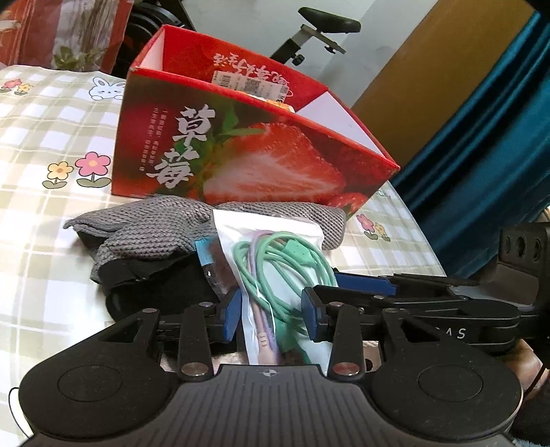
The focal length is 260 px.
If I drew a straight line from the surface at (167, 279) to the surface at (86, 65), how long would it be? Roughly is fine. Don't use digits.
eighty-one centimetres
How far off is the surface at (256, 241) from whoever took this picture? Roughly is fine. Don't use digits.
seventeen centimetres
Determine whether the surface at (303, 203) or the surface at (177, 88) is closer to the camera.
the surface at (177, 88)
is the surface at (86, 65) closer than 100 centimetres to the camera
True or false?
true
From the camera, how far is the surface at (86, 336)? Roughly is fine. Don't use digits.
fourteen centimetres
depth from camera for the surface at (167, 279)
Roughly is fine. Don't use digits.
eighteen centimetres
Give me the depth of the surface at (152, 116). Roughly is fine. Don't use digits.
sixteen centimetres
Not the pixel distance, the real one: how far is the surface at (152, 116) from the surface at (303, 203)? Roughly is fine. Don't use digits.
eighteen centimetres
